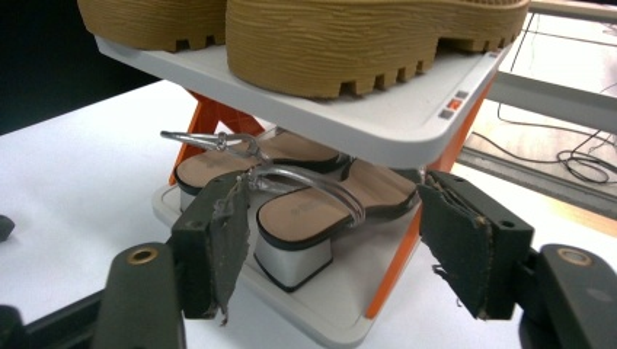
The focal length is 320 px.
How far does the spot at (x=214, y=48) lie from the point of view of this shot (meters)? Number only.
0.203
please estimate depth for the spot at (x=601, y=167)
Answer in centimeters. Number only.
154.6
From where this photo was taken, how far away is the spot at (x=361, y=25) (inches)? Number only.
5.1
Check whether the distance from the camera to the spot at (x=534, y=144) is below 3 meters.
Yes.
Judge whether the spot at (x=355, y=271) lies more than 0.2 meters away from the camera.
Yes.
